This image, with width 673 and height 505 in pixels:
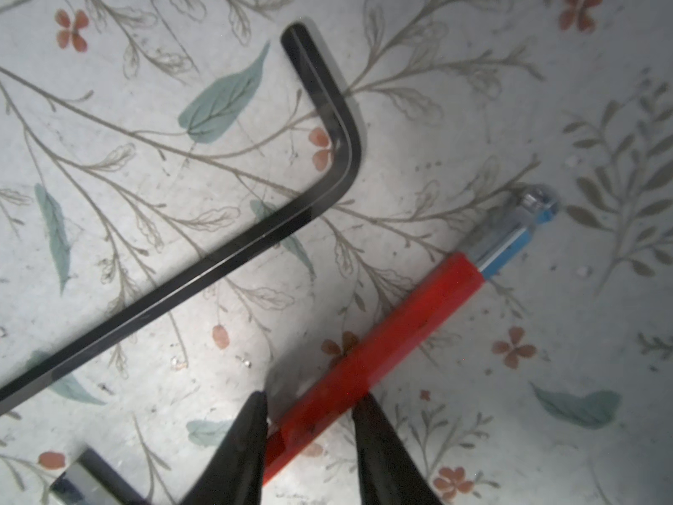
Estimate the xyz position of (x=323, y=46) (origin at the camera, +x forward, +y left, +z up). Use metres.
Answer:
(0.082, 0.004, 0.057)

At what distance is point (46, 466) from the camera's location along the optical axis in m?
0.10

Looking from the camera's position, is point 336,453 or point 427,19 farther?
point 336,453

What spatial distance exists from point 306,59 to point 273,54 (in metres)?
0.01

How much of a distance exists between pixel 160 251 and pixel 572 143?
0.428 feet

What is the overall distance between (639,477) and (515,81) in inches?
4.98

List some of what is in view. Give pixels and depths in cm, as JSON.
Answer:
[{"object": "red sleeve", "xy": [404, 314], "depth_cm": 8.8}]

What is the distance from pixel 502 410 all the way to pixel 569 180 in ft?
0.23

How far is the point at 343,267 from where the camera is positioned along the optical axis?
0.09 meters

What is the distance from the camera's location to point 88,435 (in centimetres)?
10.0

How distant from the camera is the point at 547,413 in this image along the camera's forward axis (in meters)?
0.10

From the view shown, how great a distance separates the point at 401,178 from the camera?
0.09 m

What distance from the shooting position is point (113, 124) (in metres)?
0.08

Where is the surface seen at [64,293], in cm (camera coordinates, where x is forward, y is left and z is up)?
(9.2, 9.6, -1.4)

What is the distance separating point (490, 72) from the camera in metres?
0.08

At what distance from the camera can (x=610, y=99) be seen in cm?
8.6
